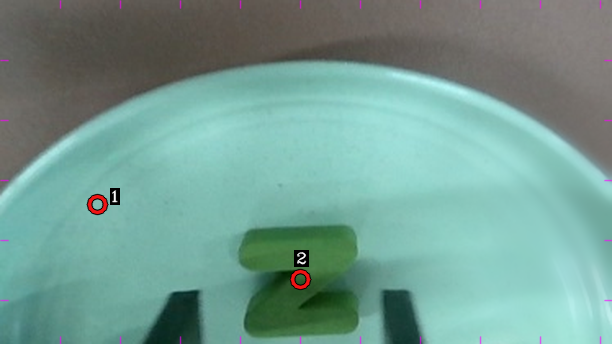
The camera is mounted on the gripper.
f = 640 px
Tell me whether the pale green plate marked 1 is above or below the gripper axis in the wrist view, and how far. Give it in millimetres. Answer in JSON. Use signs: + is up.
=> {"up_mm": 29}
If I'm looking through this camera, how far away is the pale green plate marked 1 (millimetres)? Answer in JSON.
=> {"value_mm": 167}
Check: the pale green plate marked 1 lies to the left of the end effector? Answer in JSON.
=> {"value": true}
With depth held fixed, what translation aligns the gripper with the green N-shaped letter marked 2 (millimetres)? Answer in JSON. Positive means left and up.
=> {"left_mm": -3, "up_mm": 8}
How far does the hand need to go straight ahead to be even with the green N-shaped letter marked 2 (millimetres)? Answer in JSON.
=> {"value_mm": 9}
